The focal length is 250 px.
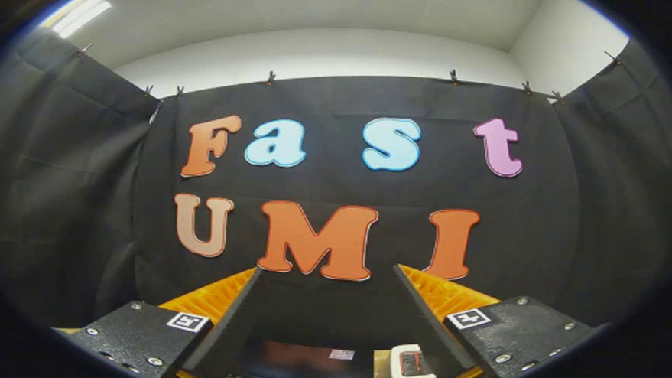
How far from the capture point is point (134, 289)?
79.9 centimetres

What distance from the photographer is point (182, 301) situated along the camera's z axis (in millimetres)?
91

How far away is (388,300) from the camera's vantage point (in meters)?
0.76

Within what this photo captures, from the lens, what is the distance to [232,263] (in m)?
0.83

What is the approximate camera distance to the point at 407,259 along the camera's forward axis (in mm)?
771

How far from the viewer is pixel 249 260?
2.690ft

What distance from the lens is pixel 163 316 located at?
0.220 ft

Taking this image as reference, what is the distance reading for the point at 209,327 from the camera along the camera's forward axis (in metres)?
0.07
